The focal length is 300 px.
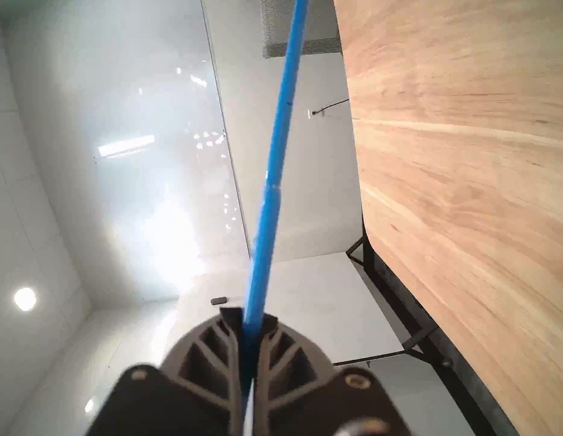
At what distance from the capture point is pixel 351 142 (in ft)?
8.35

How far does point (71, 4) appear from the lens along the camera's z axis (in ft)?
6.24

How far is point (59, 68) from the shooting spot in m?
2.04

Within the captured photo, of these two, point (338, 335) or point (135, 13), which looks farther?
point (135, 13)

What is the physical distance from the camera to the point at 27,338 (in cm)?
180.3

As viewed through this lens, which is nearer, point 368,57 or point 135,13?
point 368,57

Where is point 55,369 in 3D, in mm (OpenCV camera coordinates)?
(-1836, 1226, 1948)

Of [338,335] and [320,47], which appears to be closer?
[320,47]

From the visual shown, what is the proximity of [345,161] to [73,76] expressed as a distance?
7.813ft

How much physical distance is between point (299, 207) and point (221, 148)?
2.837 ft

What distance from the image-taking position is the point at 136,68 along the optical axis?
2.15m

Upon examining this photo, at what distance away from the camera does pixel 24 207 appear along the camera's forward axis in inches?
80.17

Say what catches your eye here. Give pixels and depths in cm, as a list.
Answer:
- handle (252, 317): 10.9 cm

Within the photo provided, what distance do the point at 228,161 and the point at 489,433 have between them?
8.330 feet

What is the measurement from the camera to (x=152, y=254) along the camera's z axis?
2.65 m

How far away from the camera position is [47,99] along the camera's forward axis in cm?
209.8

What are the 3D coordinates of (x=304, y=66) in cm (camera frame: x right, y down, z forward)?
(19.6, -119.1, 230.9)

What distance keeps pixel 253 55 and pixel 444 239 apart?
2.26 m
